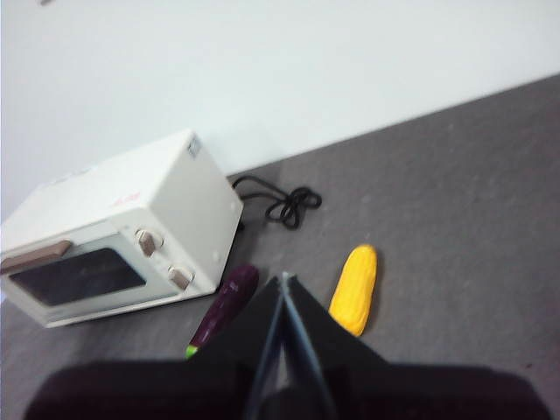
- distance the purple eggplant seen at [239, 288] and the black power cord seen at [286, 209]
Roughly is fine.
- Roughly 17 cm.
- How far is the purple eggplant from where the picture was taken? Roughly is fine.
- Roughly 56 cm.
